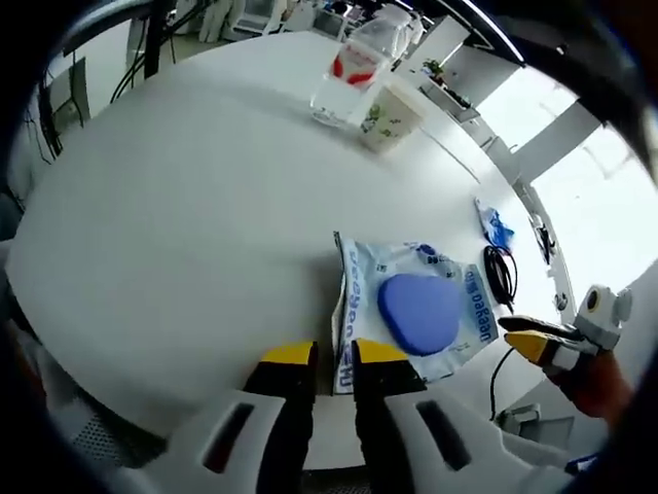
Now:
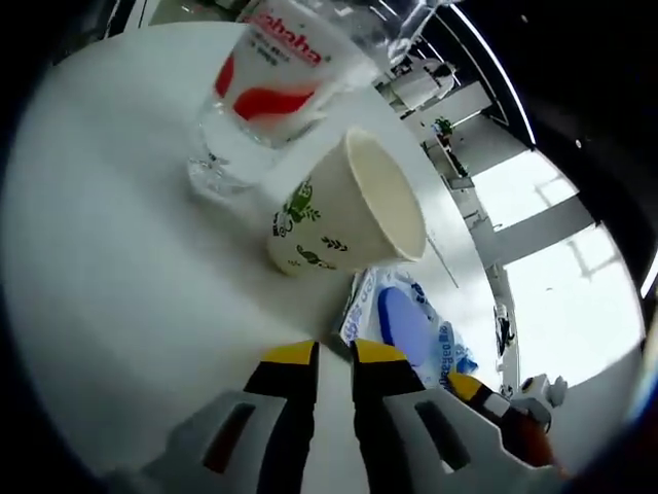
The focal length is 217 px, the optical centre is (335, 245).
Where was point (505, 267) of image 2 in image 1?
[532, 184]
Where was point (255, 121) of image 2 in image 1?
[355, 84]
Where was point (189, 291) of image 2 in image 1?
[339, 155]
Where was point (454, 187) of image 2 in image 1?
[462, 120]
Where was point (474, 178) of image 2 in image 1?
[478, 107]
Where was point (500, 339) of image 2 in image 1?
[543, 247]
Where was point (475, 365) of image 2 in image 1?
[511, 231]
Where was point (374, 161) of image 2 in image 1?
[395, 94]
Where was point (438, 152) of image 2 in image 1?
[437, 92]
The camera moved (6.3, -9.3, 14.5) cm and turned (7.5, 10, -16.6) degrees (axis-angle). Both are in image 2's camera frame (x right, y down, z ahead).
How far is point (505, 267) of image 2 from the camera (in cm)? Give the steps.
Same point in image 1: (532, 184)
Lens distortion: too large to triangulate
Depth ≈ 216.9 cm
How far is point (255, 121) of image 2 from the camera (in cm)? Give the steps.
Same point in image 1: (355, 84)
Lens distortion: too large to triangulate
Depth ≈ 6.9 cm
